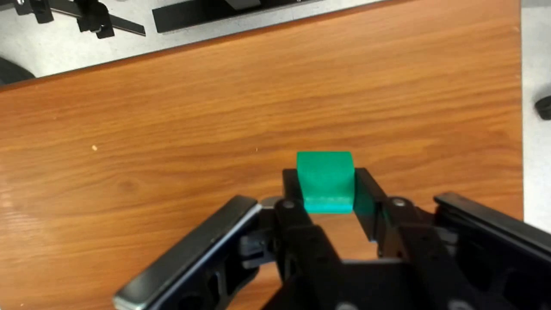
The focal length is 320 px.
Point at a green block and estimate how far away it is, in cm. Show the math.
Pixel: (324, 167)
Endpoints: (325, 152), (325, 213)
Apparent span = 213 - 152 = 61 px
Real span ≈ 3.4 cm
Depth = focal length · real span / apparent span = 320 · 3.4 / 61 = 17.8 cm
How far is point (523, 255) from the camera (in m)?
0.10
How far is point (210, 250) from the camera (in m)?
0.10
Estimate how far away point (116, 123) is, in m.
0.32
